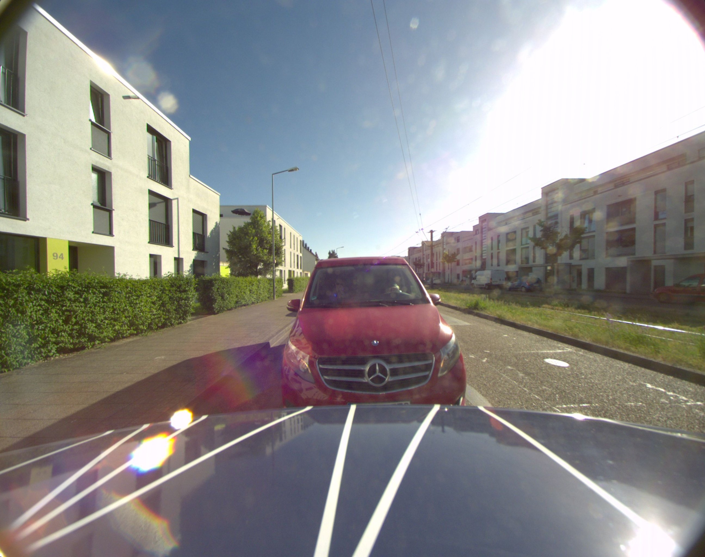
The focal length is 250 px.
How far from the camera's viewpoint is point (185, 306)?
25.0 ft

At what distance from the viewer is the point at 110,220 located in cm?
911

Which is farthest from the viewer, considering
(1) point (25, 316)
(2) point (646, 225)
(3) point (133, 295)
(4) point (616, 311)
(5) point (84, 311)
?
(2) point (646, 225)

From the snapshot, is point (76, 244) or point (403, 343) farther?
point (76, 244)

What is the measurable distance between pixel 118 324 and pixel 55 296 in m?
1.29

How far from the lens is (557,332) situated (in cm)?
592

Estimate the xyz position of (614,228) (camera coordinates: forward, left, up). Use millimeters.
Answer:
(23846, -25064, 5127)

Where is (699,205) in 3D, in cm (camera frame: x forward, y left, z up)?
(1801, -2516, 553)

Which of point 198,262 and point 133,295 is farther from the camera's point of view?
point 198,262

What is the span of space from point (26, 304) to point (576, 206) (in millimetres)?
39381

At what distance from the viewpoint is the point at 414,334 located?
2549mm

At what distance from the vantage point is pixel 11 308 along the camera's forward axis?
3.75 m

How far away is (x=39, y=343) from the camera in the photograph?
4.12 metres

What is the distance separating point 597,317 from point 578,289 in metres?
20.3

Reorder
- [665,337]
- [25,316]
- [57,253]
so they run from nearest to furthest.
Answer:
[25,316] < [665,337] < [57,253]

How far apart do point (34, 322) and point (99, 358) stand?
1166 mm

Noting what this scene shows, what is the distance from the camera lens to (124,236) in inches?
380

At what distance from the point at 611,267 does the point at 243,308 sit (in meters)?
32.9

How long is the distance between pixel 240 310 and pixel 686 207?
105ft

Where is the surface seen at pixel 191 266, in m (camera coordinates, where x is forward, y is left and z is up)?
(13.65, 8.96, 0.80)

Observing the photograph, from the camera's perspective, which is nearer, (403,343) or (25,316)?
(403,343)

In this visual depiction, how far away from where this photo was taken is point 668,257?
17.3 metres

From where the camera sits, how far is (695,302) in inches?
505
